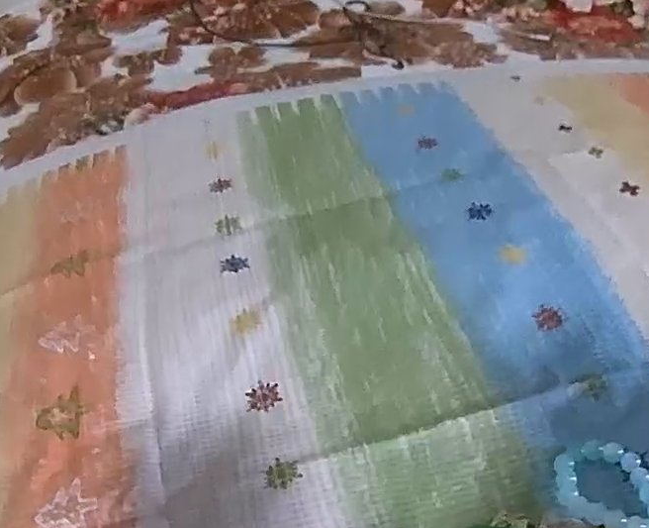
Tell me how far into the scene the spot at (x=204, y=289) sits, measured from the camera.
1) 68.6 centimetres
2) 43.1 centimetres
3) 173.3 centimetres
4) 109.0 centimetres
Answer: 2
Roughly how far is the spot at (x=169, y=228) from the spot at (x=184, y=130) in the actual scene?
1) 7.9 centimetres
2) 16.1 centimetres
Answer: 2
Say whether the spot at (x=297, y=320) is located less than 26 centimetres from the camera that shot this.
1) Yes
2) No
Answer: 2
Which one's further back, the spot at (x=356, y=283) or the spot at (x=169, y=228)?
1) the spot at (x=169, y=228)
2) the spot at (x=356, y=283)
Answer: 1
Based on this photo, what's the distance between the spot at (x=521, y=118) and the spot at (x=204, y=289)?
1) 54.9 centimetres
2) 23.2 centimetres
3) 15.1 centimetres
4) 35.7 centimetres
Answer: 4
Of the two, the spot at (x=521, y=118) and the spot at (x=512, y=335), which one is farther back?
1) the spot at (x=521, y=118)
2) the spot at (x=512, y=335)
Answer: 1
